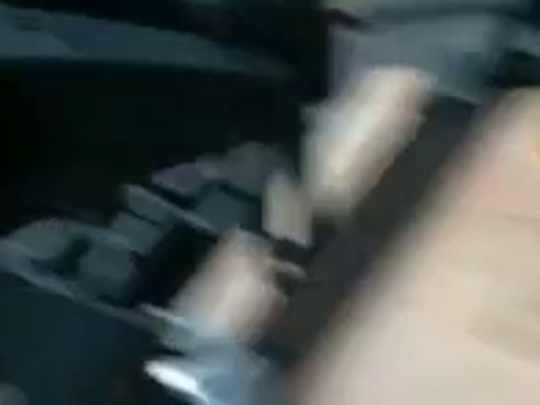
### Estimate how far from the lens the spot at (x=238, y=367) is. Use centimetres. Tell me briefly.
The range from the camera to the spot at (x=238, y=367) is 62.1 centimetres.

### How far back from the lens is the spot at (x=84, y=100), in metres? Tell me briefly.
The spot at (x=84, y=100) appears at a camera distance of 0.156 metres.

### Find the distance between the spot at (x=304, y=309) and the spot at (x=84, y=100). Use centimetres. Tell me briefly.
distance from the spot at (x=304, y=309) to the spot at (x=84, y=100) is roughly 49.2 centimetres

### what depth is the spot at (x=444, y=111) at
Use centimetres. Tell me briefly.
The z-distance from the camera to the spot at (x=444, y=111) is 69.9 centimetres.

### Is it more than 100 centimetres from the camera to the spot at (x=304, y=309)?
No.

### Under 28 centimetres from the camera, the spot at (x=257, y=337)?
No.

